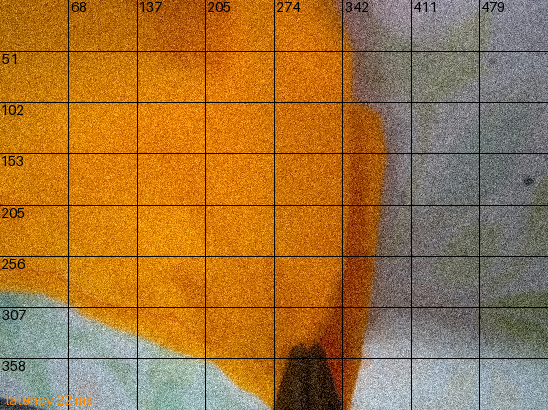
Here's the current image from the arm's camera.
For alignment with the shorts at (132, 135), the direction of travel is left.
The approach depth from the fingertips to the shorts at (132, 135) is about 0.054 m.
